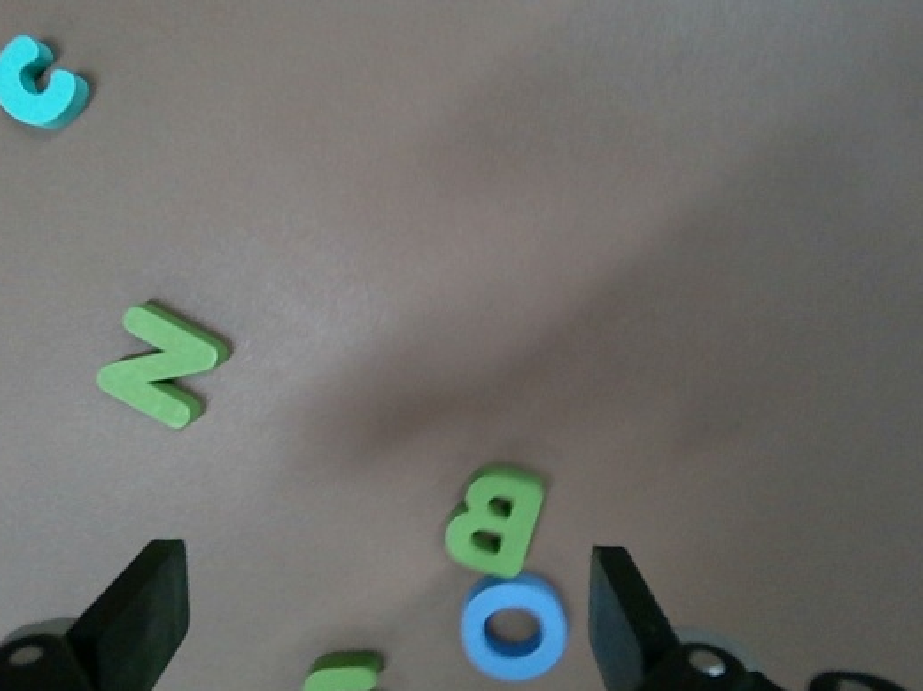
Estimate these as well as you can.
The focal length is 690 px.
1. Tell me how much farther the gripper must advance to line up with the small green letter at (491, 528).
0.043 m.
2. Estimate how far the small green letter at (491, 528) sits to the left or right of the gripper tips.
Right: 0.028 m.
